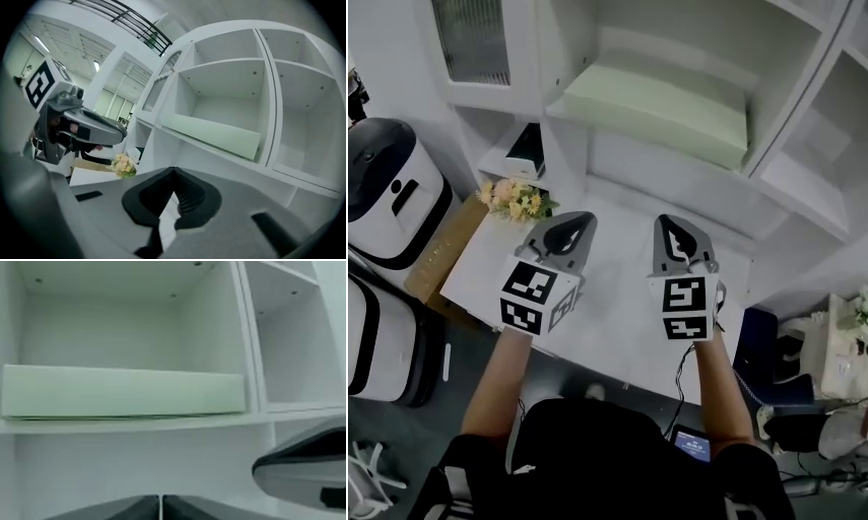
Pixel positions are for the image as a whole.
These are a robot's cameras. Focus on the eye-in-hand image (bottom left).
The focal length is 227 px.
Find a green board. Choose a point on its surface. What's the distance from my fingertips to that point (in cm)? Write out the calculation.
Where the fingertips would meet: at (171, 484), depth ≈ 11.0 cm
Green board: at (124, 391), depth ≈ 26.2 cm
Ahead = object depth − fingertip depth = 26.2 − 11.0 = 15.2 cm
Right of the fingertips ≈ -4.5 cm
Down from the fingertips ≈ -4.1 cm
Distance = √(ahead² + right² + down²) = √(15.2² + (-4.5)² + (-4.1)²) = 16.4 cm
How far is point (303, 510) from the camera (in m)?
0.643
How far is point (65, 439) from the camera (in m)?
0.464
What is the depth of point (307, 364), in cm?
52.7
